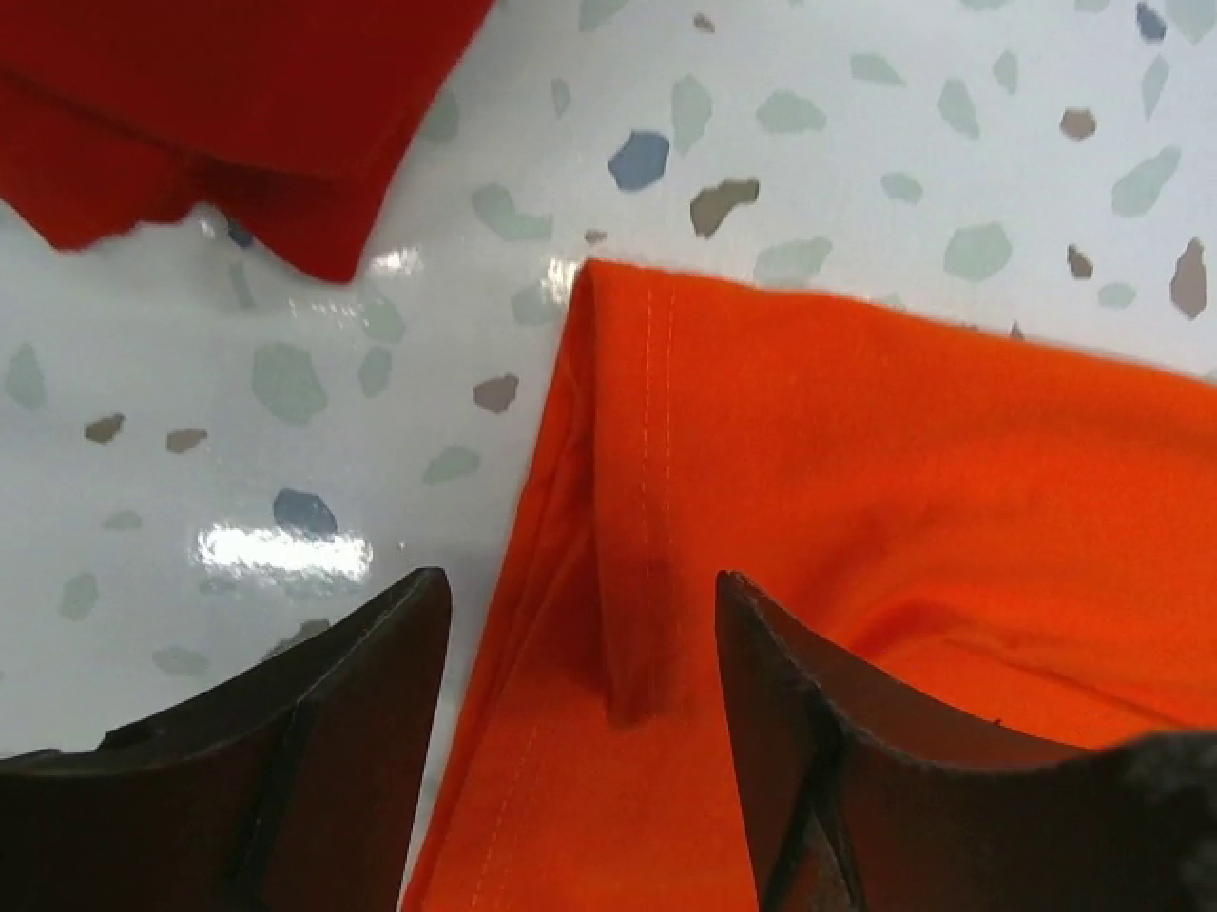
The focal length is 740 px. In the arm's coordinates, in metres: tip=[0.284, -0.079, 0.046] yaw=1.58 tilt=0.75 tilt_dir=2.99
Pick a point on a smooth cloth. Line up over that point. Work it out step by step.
Smooth cloth: pixel (978, 508)
Going straight down, the gripper lands at: (567, 552)
Offset right in the picture ≈ 0.106 m
Offset up in the picture ≈ 0.009 m
Picture right, in the arm's axes = (cos(yaw), sin(yaw)) = (cos(1.58), sin(1.58)) = (-0.009, 1.000)
Picture up, in the arm's axes = (-sin(yaw), cos(yaw)) = (-1.000, -0.009)
Move = offset right × picture right + offset up × picture up = 0.106 × (-0.009, 1.000) + 0.009 × (-1.000, -0.009) = (-0.010, 0.106) m
Target = tip + move = (0.284, -0.079) + (-0.010, 0.106) = (0.274, 0.027) m
Distance to move = √((-0.010)² + 0.106²) = 0.106 m
Lined up before moving (within 0.02 m)? 0.106 ≥ 0.02, so no
